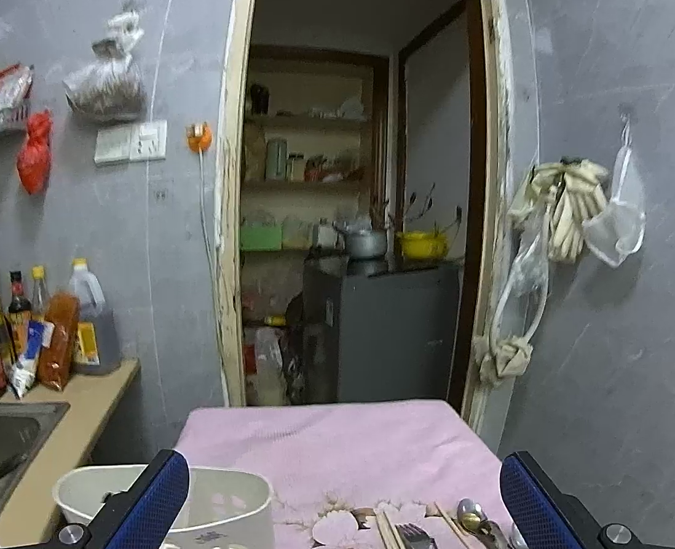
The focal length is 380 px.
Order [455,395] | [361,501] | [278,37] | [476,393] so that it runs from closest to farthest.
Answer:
1. [361,501]
2. [476,393]
3. [455,395]
4. [278,37]

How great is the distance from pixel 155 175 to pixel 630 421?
118.3 cm

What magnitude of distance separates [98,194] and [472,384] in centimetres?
112.8

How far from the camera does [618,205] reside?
605mm

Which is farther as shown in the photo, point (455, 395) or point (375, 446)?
point (455, 395)

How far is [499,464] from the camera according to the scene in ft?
1.515

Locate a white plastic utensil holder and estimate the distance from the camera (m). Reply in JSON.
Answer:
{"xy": [216, 543], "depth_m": 0.211}

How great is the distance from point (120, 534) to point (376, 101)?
2276mm

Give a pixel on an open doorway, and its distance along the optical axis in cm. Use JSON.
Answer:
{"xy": [357, 193], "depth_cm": 223.7}

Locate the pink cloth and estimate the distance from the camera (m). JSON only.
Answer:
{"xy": [326, 452], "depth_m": 0.484}

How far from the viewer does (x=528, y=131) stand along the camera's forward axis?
942mm

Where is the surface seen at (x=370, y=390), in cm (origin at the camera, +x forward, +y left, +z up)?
(135.9, -12.3, -42.9)

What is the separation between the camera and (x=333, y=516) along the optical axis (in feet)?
1.162

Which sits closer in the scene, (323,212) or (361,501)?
(361,501)

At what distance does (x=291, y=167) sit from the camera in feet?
6.887

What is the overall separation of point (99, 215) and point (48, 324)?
0.859 ft

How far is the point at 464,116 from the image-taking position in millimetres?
1380

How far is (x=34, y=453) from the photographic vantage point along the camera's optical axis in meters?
0.385

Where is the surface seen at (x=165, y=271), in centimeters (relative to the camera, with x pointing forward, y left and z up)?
(78.7, 38.3, 2.0)

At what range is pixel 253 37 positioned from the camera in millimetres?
1839
